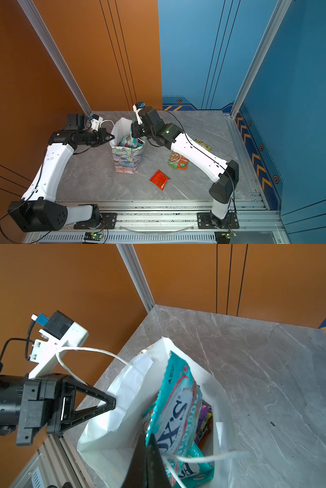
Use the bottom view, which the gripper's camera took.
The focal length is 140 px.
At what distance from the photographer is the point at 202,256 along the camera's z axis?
434mm

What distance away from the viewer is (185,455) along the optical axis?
0.137 metres

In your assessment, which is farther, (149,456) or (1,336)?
(1,336)

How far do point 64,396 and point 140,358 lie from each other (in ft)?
0.394

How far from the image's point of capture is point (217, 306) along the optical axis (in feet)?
1.801

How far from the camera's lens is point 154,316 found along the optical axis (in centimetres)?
69.0

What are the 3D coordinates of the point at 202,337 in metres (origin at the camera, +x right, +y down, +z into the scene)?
(0.148, -0.103, 0.543)

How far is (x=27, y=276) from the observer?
0.334m

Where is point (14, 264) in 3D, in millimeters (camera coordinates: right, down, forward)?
(-392, -250, 308)

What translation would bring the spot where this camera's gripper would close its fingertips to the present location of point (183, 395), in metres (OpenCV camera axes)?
(0.028, -0.026, 0.014)

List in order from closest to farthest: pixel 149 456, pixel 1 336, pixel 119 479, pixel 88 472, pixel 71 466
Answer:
pixel 149 456 < pixel 119 479 < pixel 1 336 < pixel 88 472 < pixel 71 466

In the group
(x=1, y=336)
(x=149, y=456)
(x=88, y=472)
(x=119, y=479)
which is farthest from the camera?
(x=88, y=472)

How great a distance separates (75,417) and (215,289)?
54.5 cm

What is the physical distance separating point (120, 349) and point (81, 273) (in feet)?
1.107

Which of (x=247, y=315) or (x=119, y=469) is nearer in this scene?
(x=119, y=469)

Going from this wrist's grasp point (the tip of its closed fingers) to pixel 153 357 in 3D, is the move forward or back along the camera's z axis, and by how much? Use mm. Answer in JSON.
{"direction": "forward", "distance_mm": 143}

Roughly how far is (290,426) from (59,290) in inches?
28.21

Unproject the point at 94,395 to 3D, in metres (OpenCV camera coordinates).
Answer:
(-0.099, 0.040, 0.188)

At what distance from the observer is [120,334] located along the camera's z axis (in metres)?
0.654

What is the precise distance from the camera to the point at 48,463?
0.472 m

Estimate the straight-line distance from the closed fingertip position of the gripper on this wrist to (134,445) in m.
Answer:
0.241

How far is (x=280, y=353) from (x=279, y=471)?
0.920 ft

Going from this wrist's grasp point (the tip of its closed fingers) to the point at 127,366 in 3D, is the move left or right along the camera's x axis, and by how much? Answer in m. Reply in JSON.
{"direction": "left", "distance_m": 0.048}

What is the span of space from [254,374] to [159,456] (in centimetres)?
43.8

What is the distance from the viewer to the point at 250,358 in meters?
0.452

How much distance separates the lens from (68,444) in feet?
1.613

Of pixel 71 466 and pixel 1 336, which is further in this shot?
pixel 71 466
